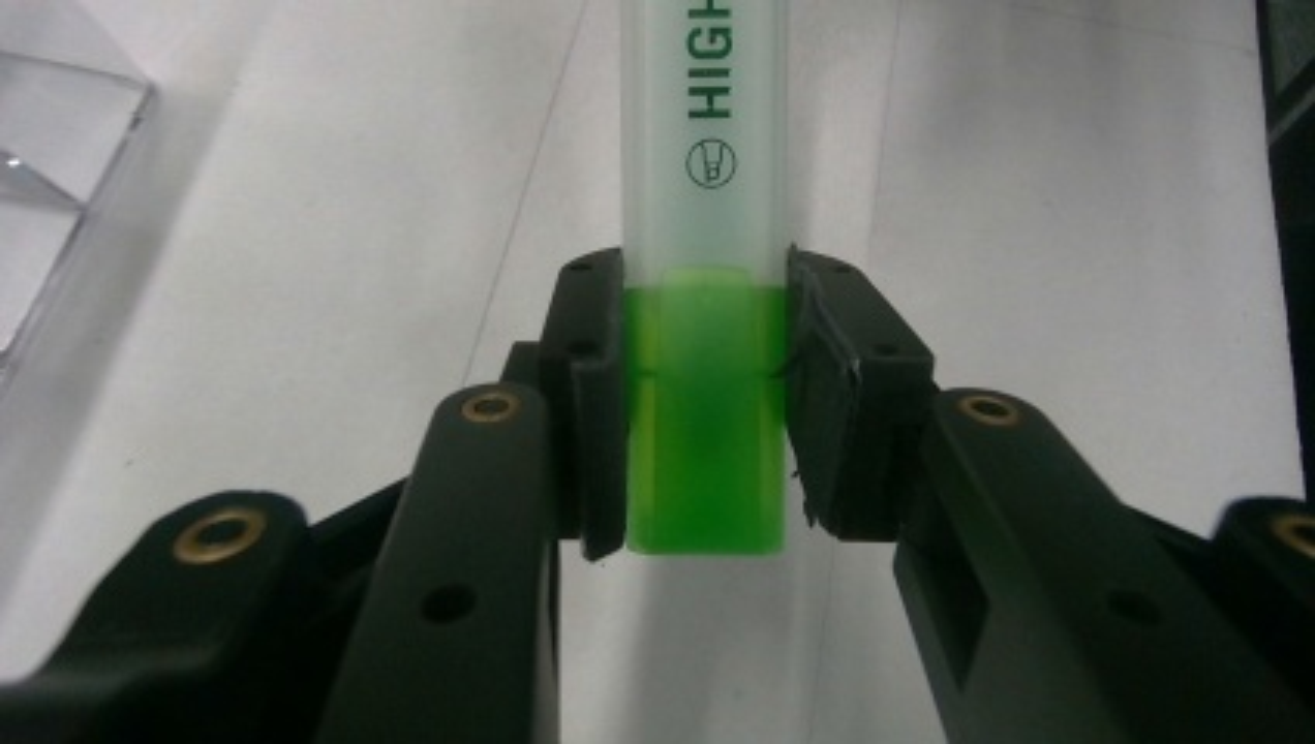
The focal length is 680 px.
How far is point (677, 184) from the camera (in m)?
0.088
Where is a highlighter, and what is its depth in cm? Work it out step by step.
Pixel: (708, 234)
Opposite edges: (624, 277), (783, 277)
Size in pixels = 783 - 624 = 159 px
True size: about 2.2 cm
Distance from the camera = focal length * true size / size in pixels = 680 * 2.2 / 159 = 9.4 cm
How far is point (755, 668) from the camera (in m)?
0.143
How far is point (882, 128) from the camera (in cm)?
18.7
